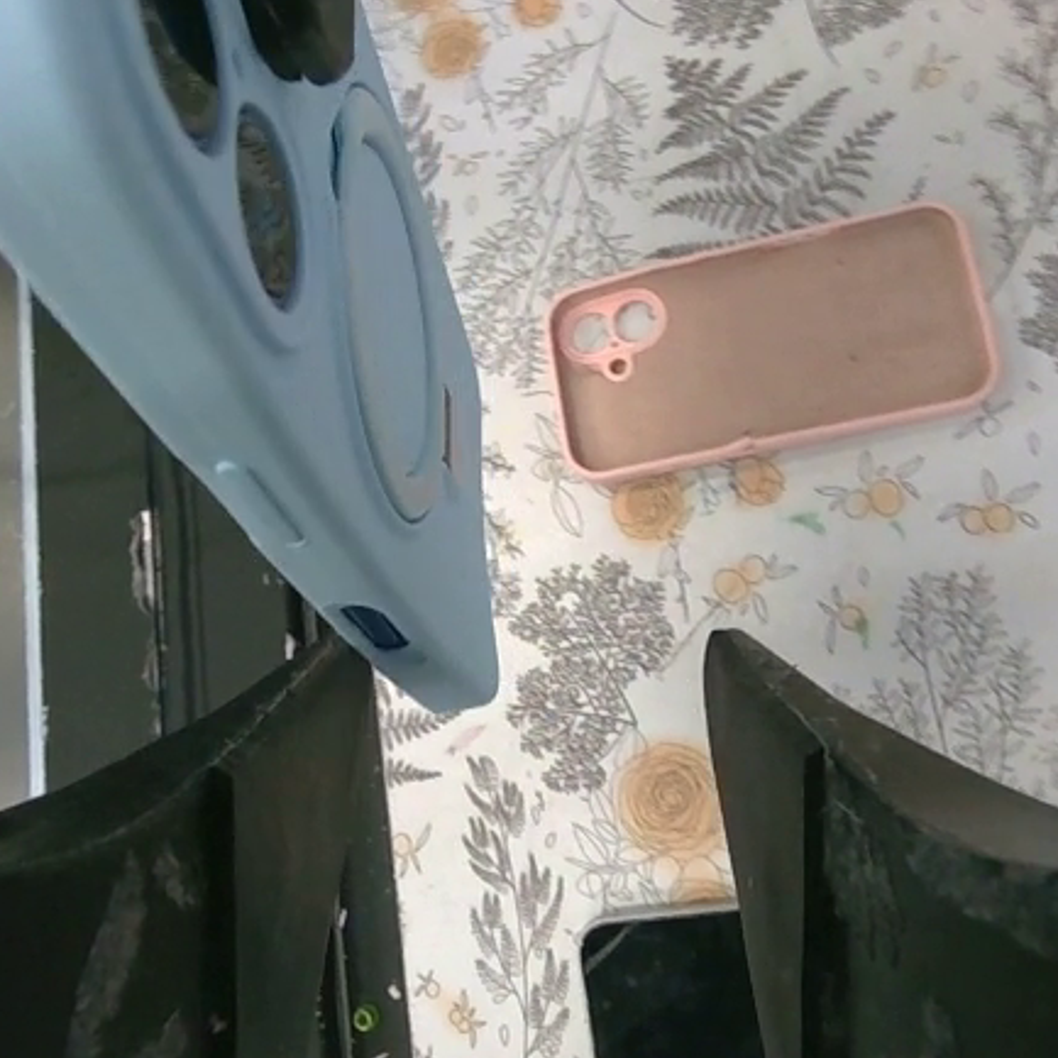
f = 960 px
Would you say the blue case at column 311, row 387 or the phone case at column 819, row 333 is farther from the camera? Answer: The phone case, by depth.
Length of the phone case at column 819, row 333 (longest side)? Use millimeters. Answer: Somewhere around 153 millimeters.
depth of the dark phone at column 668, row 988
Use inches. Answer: About 12.5 inches from the camera.
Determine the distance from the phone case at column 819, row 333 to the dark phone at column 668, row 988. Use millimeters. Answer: I'd say 231 millimeters.
